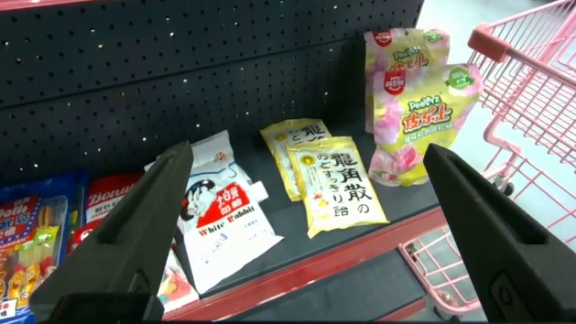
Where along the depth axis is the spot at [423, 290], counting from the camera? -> Roughly 78.7 centimeters
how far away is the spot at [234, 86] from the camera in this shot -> Roughly 53.0 centimeters
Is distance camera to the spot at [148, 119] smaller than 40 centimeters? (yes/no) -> No
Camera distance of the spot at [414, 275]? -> Roughly 80.5 centimeters
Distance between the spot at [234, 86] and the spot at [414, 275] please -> Roughly 67.9 centimeters
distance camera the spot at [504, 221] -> Roughly 8.6 centimeters
